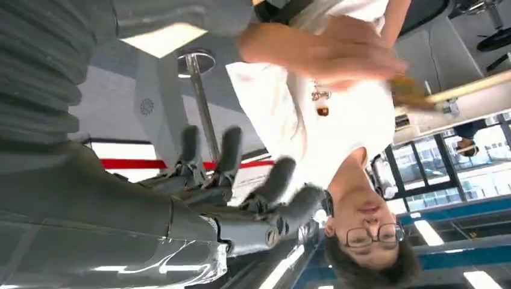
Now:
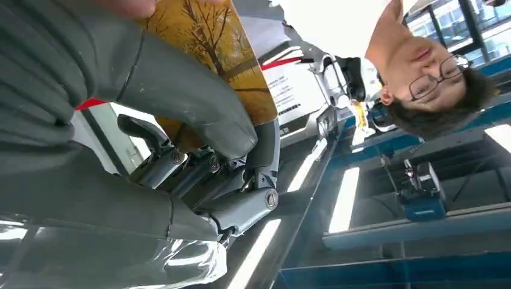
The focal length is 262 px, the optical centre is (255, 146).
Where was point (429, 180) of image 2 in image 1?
out of view
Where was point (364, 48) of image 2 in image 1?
[328, 181]
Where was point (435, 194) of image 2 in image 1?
out of view
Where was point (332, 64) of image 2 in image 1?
hidden
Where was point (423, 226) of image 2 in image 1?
out of view
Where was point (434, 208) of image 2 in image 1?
out of view
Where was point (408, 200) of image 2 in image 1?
out of view
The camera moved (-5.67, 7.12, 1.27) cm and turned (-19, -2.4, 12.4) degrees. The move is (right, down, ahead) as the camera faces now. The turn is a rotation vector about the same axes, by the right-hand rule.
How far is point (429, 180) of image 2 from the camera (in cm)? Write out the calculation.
Match in image 1: out of view, so can't triangulate
Estimated depth ~ 188.3 cm
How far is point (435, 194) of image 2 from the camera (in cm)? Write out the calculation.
Match in image 1: out of view, so can't triangulate
Estimated depth ~ 188.0 cm
